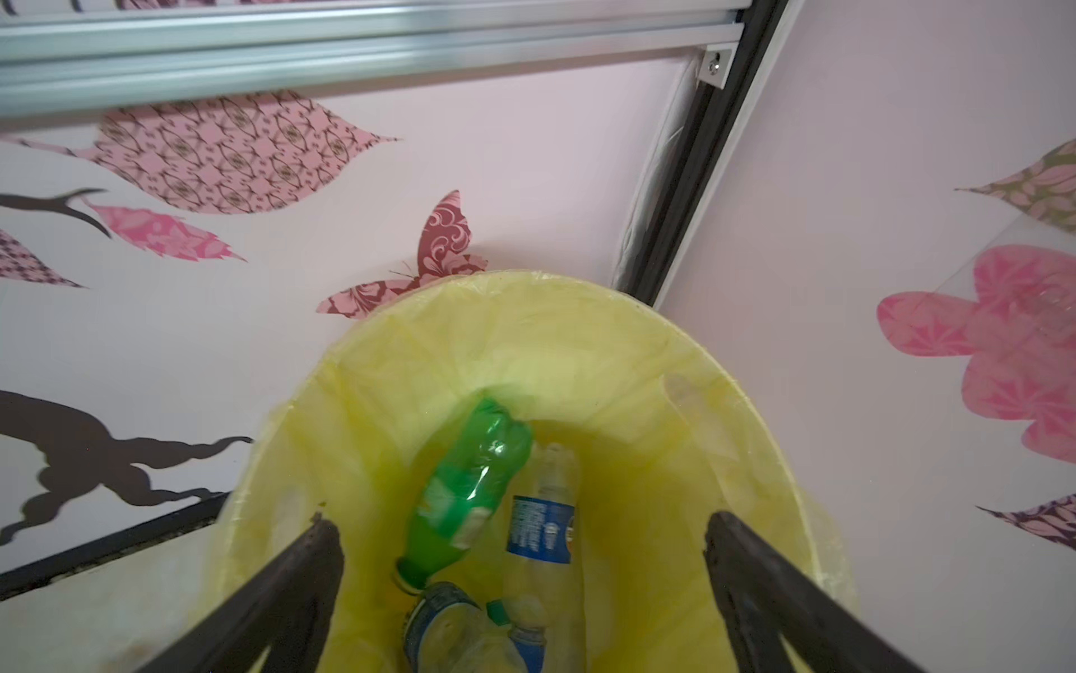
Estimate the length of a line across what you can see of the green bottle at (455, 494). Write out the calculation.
Actual span ~ 5.4 cm
Edge pixels: (429, 478), (490, 517)
Span in pixels = sqrt((490 - 429)**2 + (517 - 478)**2) = 72 px
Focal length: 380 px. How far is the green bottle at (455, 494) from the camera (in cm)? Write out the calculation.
Depth = focal length * actual span / span in pixels = 380 * 5.4 / 72 = 28.5 cm
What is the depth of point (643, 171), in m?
0.40
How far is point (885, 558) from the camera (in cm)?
30.3
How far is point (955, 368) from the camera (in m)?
0.24
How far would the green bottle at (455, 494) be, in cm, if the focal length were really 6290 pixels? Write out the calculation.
Depth = focal length * actual span / span in pixels = 6290 * 5.4 / 72 = 471.8 cm
